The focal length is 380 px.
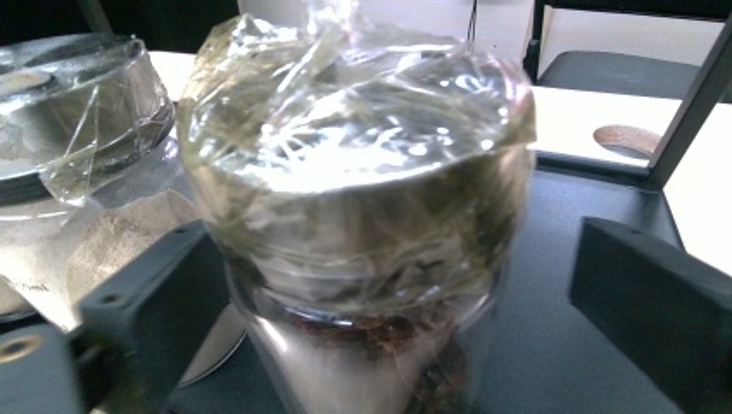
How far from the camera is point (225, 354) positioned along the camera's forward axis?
7.22 inches

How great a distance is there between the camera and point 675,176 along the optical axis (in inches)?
11.42

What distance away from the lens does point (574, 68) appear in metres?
0.978

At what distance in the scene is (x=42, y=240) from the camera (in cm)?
12.3

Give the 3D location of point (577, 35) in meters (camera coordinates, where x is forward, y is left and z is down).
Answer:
(1.165, -0.667, -0.544)

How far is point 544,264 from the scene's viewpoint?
215 millimetres

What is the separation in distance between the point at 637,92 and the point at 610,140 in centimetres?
69.4

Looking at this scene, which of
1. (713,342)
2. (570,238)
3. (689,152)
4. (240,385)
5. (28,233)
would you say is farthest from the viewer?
(689,152)

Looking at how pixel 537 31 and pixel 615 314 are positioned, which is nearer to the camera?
pixel 615 314

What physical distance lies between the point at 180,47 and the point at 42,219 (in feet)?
4.380

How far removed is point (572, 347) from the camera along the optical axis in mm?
178

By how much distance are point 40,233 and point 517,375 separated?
19.4 cm

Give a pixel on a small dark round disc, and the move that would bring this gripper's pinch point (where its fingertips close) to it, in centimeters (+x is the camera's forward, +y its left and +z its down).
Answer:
[629, 138], offset (22.1, -22.8, -7.1)

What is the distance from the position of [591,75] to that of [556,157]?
0.828 metres

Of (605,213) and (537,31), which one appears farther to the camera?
(537,31)

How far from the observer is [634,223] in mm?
244

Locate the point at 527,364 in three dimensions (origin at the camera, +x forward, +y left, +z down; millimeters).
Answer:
(173, -75, 72)

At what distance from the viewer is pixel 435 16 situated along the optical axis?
1.360 m
